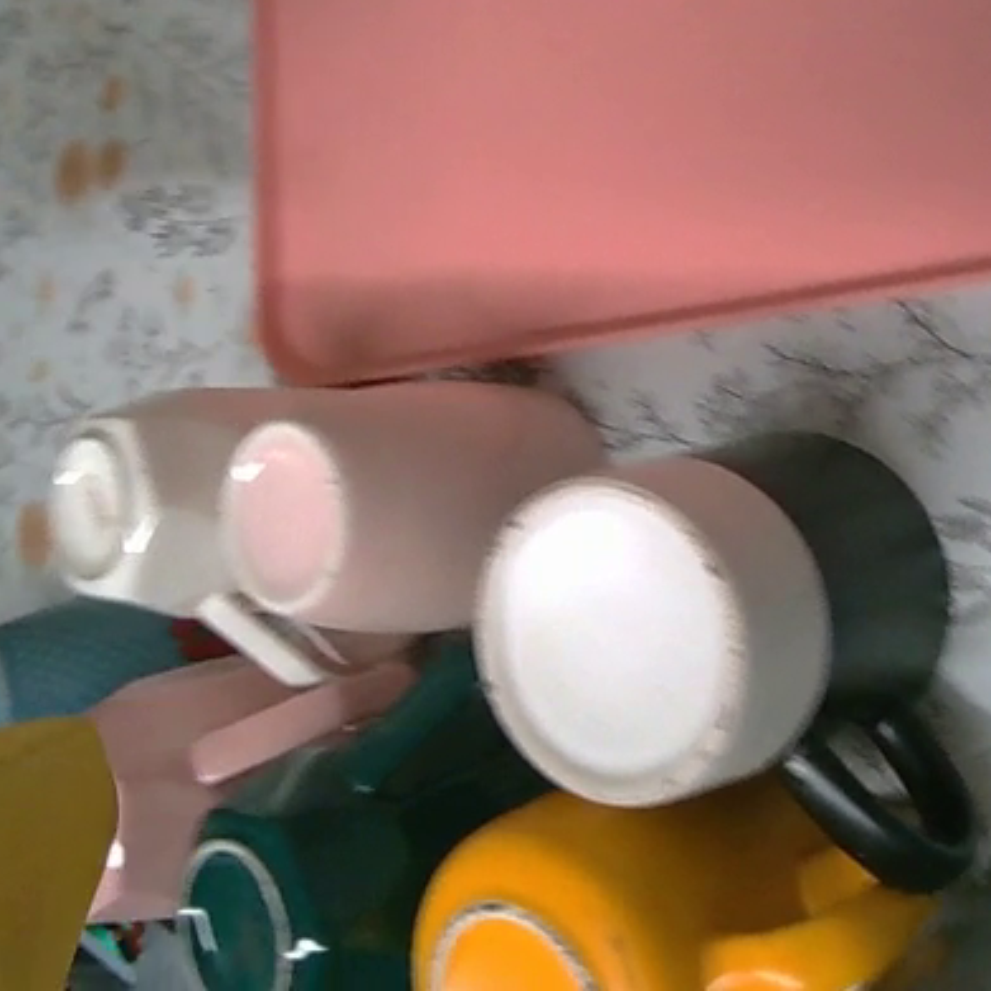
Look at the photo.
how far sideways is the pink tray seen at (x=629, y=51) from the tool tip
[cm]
1.4 centimetres right
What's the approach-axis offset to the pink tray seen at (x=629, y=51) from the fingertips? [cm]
roughly 27.5 centimetres
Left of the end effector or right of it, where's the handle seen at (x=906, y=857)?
right
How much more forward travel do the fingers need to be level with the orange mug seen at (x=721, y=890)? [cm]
roughly 8.4 centimetres
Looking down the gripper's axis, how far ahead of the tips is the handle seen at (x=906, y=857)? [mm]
roughly 78 millimetres
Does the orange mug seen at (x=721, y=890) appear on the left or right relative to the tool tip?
right
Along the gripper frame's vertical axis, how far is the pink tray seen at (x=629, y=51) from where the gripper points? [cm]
3.2 centimetres up
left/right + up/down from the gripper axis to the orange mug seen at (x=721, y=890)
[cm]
2.9 centimetres right and 12.7 centimetres down
